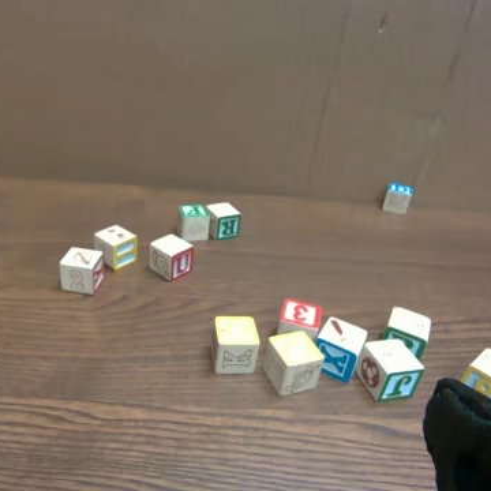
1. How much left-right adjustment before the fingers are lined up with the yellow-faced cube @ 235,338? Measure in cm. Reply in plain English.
Around 3.3 cm right.
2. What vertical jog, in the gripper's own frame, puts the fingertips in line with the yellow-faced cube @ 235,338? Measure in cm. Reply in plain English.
Go 12.7 cm down.
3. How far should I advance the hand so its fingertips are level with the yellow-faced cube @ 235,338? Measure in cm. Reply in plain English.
Around 18.5 cm to go.
